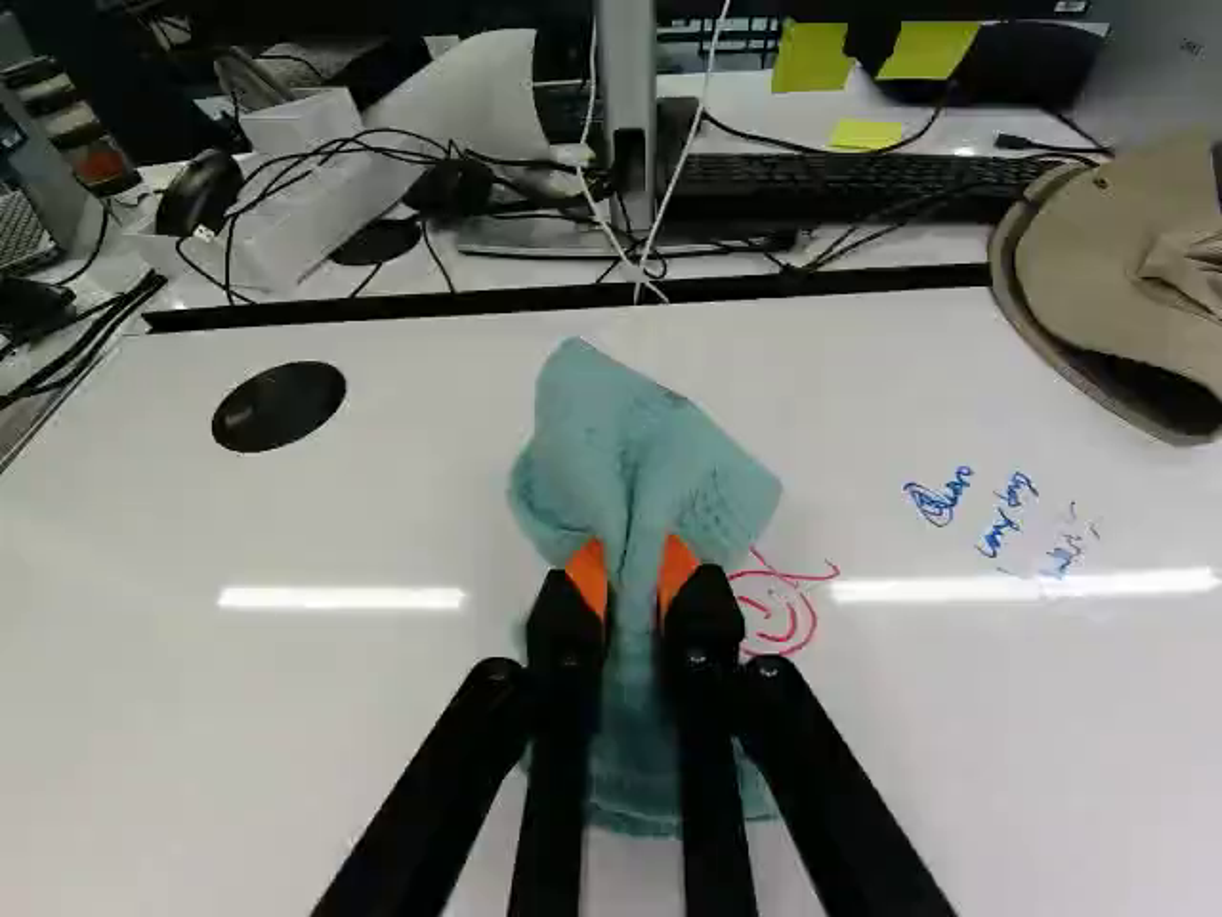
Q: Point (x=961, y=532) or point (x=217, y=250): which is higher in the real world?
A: point (x=217, y=250)
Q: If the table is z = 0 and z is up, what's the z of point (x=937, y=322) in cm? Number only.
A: 0.0
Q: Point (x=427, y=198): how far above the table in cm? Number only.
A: 3.0
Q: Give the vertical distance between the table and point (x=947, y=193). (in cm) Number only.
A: 3.8
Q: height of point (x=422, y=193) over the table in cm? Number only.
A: 3.2
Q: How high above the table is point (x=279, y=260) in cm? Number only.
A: 2.7
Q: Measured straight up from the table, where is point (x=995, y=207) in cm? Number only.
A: 2.5
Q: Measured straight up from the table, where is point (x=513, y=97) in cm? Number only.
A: 8.4
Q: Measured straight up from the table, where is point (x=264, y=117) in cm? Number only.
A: 9.3
